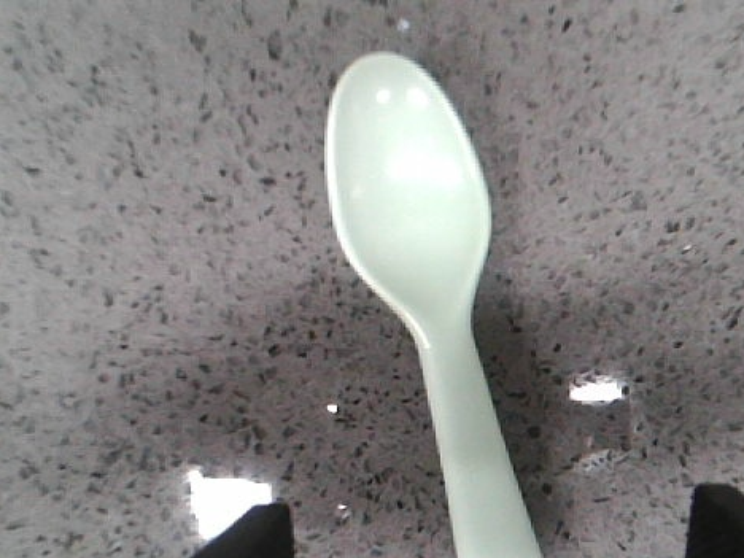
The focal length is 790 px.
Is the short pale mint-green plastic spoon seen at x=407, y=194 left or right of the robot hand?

Left.

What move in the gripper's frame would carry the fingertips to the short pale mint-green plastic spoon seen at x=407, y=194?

Left by 1.6 cm, up by 4.0 cm and forward by 7.1 cm.

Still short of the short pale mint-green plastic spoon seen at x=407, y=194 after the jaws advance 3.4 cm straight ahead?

Yes.

